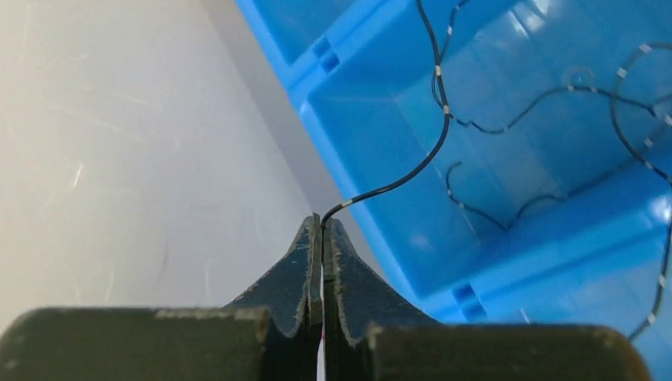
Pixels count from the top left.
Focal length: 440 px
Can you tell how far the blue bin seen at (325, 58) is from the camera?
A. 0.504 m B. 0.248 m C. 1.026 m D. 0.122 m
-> B
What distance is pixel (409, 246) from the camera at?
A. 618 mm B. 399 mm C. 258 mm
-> C
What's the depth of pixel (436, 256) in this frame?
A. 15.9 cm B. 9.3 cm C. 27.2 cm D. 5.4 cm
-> C
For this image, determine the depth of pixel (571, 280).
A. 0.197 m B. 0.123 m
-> A
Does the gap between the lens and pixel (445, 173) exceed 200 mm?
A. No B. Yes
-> B
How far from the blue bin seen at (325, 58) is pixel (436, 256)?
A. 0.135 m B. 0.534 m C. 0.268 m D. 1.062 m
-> A
